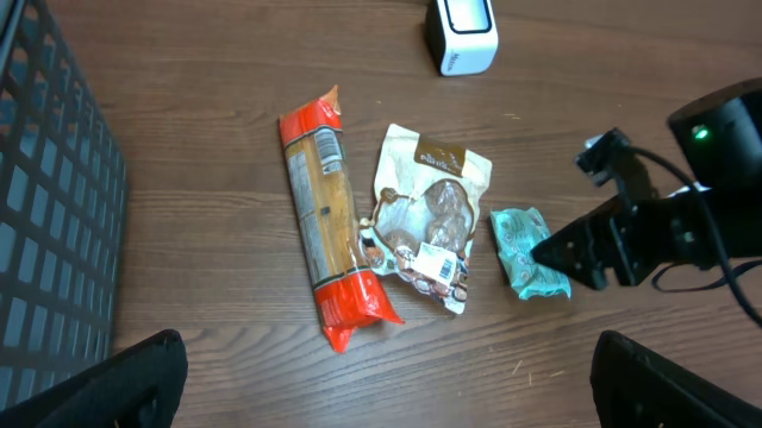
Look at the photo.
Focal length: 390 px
### Forward distance along the gripper's pointing direction, fingertips to the grey plastic basket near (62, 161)? Round it.
19 cm

### Determine if the end effector, advanced 80 cm along its pointing direction, would still be short of the small teal packet near (519, 227).
No

### does the orange-ended long packet near (350, 295) fall within 20 cm of gripper tips
No

### Which way should I jog the tool to line it up with the small teal packet near (519, 227), left or right?
Right

